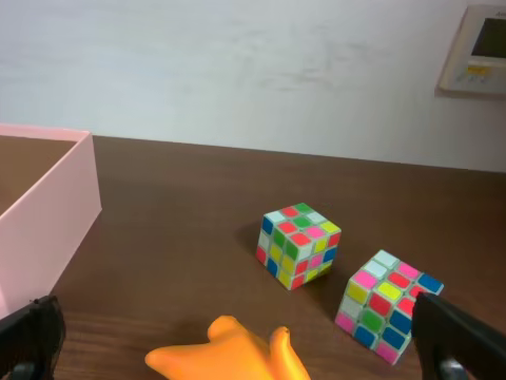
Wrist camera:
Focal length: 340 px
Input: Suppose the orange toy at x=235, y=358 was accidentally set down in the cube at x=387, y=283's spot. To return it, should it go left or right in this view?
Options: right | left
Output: left
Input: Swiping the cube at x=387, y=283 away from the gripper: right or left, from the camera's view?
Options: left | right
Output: right
